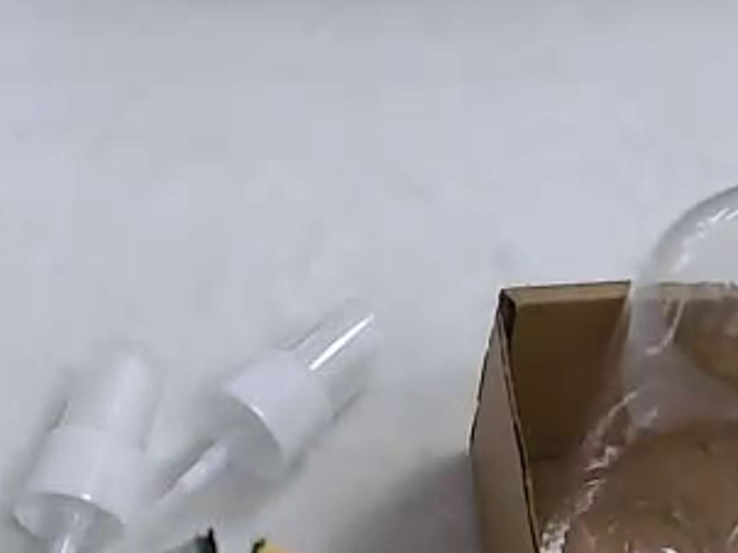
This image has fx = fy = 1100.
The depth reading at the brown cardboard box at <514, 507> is 0.196 m.
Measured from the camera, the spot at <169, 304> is 0.276 m away.
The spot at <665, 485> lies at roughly 0.241 m from the camera.
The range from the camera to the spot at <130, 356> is 0.256 m.
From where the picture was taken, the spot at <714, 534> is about 0.234 m away.
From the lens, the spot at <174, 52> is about 0.347 m away.
